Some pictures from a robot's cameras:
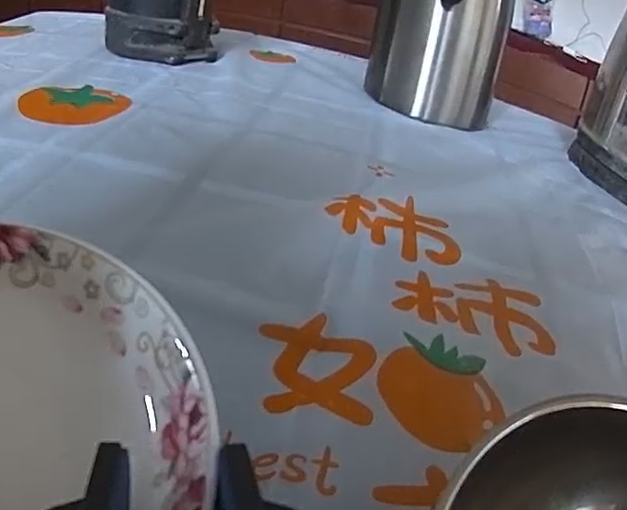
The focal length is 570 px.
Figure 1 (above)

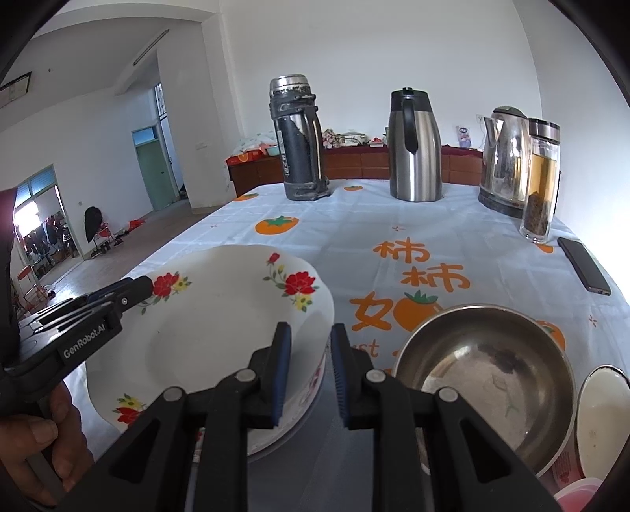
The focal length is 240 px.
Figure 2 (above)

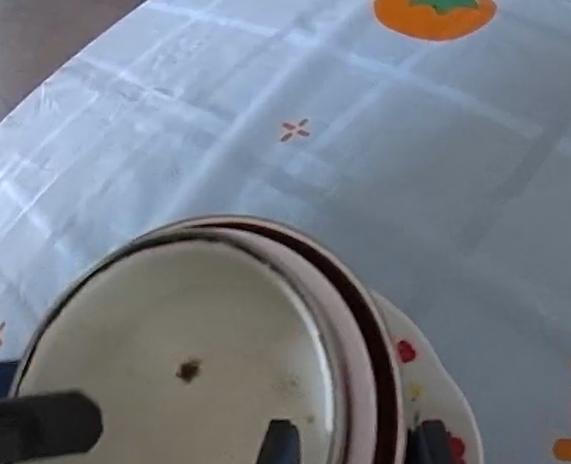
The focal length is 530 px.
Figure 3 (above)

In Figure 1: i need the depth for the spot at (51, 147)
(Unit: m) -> about 0.325m
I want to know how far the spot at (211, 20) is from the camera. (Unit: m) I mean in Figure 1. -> about 0.526m
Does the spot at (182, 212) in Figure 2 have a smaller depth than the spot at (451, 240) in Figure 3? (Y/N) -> N
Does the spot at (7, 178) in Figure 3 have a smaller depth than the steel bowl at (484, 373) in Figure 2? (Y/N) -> N
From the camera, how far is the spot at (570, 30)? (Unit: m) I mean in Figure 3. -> about 0.310m
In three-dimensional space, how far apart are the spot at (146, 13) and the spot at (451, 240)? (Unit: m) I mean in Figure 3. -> about 0.384m
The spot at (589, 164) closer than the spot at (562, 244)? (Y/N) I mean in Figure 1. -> N
